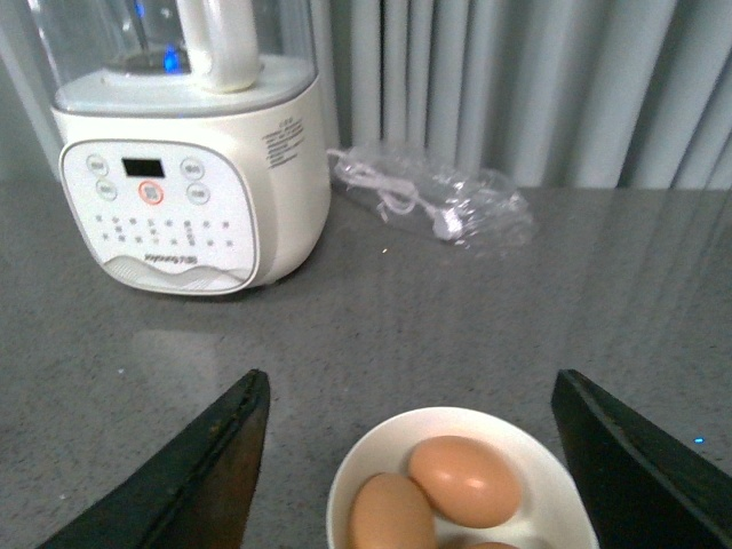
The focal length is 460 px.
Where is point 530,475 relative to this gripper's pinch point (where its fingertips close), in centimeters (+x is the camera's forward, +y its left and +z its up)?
(13.3, -7.6, -7.8)

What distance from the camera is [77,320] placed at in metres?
0.400

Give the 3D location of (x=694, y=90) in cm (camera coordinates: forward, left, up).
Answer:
(53.0, -38.5, 22.3)

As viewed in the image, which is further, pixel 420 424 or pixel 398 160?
pixel 398 160

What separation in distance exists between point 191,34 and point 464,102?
346 mm

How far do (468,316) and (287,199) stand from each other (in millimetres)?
180

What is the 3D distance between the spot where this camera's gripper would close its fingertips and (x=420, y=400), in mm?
227

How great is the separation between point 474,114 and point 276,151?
0.309 m

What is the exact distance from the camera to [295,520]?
251mm

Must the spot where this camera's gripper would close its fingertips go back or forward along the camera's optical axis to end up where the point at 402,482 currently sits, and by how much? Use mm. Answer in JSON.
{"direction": "forward", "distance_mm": 126}

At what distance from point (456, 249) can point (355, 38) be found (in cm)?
26.3

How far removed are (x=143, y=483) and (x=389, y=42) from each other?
1.740 feet

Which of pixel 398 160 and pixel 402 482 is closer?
pixel 402 482

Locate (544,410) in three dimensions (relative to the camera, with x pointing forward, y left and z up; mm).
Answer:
(308, -121, -88)

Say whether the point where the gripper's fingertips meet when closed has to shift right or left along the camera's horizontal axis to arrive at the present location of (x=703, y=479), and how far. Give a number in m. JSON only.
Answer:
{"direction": "right", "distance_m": 0.041}

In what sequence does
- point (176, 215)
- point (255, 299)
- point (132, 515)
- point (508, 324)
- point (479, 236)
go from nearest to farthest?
point (132, 515)
point (176, 215)
point (508, 324)
point (255, 299)
point (479, 236)

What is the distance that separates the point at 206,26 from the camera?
0.962ft

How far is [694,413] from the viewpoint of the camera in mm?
301

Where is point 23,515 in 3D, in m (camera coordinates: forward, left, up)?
(0.260, 0.198, -0.135)

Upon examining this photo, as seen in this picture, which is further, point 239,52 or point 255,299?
point 255,299

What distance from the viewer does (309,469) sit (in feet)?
0.905

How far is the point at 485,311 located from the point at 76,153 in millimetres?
343

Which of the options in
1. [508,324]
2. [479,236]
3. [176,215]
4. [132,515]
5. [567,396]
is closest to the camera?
[132,515]

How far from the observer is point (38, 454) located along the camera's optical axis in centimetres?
29.2

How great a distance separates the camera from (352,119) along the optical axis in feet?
1.883

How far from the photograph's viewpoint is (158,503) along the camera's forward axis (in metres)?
0.063

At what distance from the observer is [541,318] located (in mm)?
384
